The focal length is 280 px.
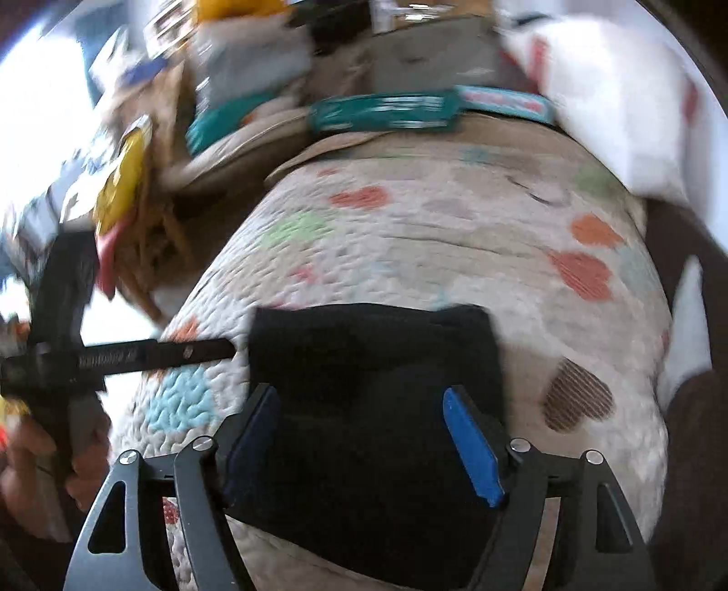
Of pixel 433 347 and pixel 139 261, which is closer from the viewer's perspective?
pixel 433 347

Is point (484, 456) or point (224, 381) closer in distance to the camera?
point (484, 456)

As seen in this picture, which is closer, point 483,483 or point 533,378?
point 483,483

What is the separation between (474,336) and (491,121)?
1.608 feet

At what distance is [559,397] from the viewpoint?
0.618 feet

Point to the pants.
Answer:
[373, 409]

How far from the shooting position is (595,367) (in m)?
0.192

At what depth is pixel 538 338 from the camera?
0.746 ft

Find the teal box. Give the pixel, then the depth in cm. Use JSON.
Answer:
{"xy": [382, 113], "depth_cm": 44.4}

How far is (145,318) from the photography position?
2.692ft

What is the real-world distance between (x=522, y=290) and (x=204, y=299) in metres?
0.377

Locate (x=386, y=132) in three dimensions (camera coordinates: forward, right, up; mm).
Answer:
(482, 53, 367)

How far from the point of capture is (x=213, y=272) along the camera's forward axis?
35.6 cm

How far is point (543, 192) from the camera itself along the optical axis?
34.8 cm

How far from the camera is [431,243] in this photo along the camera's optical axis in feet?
1.051

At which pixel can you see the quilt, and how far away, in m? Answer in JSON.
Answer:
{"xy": [409, 237], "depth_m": 0.331}

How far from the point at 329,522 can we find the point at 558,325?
263 millimetres

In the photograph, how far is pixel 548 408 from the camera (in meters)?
0.187

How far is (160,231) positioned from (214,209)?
0.503m

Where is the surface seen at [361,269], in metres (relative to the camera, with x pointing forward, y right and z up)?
(0.310, 0.002, 0.049)
